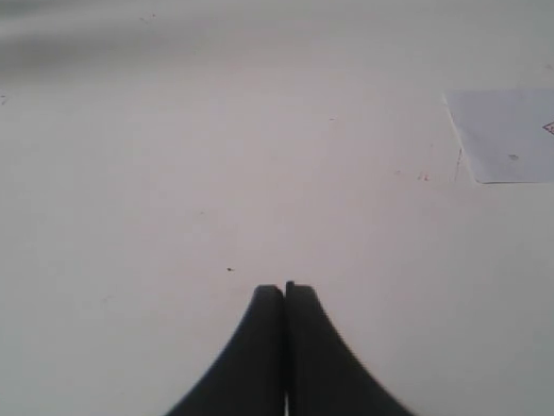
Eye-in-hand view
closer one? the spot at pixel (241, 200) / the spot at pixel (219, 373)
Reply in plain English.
The spot at pixel (219, 373), I think.
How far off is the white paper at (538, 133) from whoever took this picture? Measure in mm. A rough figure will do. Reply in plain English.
Estimated at 414 millimeters.
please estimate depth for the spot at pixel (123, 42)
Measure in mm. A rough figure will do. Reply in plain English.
I'd estimate 565 millimeters.
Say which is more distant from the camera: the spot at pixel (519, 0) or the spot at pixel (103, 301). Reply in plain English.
The spot at pixel (519, 0), by depth.
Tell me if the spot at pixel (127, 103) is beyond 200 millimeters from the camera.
Yes
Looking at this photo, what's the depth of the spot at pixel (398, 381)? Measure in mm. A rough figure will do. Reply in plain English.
Looks like 263 millimeters.
